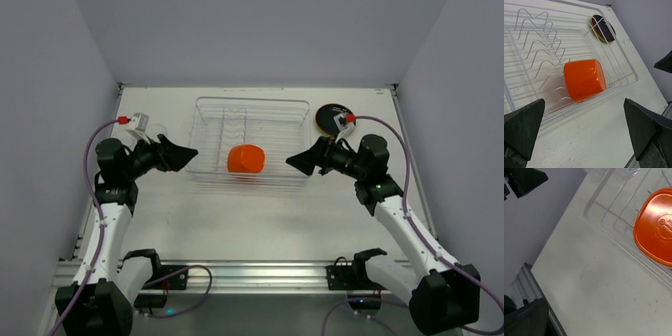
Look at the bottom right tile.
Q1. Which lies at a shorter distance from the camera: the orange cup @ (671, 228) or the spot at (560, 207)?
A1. Closer: the orange cup @ (671, 228)

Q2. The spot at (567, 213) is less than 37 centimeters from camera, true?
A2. no

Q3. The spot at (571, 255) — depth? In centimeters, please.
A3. Estimated at 67.7 centimeters.

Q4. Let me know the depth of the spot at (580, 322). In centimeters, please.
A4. Roughly 54.3 centimeters from the viewpoint.

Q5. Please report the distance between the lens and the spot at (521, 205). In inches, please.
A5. The spot at (521, 205) sits about 31.5 inches away.

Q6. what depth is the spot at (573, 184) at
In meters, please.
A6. Looks like 0.837 meters.

